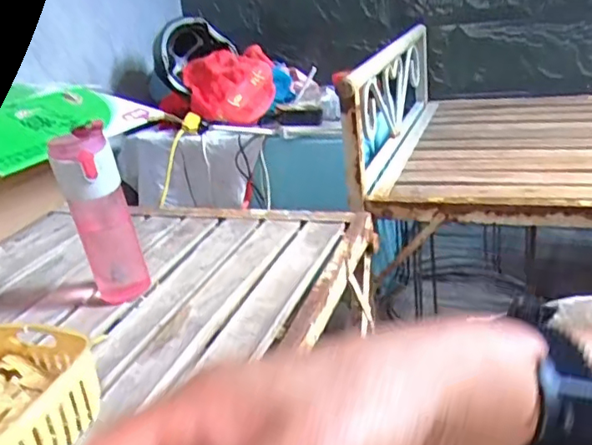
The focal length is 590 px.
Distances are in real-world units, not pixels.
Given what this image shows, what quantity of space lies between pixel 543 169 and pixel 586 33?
65.3 cm

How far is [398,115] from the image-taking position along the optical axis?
140.6 centimetres

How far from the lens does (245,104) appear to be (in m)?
1.429

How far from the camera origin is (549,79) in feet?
5.184

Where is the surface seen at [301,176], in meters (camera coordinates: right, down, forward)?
(0.012, -0.108, 1.367)

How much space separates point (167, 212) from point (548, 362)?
2.808ft

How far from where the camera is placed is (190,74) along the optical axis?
1.525m

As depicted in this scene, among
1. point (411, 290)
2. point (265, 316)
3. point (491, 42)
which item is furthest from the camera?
point (491, 42)

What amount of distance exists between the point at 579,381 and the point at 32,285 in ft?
2.539

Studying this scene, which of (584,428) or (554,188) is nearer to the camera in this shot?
(584,428)

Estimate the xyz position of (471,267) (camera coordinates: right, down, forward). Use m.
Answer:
(0.435, 0.111, 1.453)

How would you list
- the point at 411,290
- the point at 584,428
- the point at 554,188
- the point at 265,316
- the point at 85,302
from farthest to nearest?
1. the point at 411,290
2. the point at 554,188
3. the point at 85,302
4. the point at 265,316
5. the point at 584,428

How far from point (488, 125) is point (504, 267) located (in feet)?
1.135

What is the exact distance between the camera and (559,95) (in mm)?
1623

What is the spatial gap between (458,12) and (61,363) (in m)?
1.338

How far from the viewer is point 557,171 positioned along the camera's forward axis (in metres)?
1.103

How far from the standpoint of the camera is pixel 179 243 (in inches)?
35.30

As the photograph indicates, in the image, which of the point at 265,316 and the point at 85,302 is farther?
the point at 85,302

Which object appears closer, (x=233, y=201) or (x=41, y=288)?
(x=41, y=288)

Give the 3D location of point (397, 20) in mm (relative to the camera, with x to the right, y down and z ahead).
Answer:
(267, -534, 1550)

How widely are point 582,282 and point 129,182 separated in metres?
1.202

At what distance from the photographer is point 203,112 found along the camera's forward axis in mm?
1493

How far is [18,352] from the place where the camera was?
1.954 feet
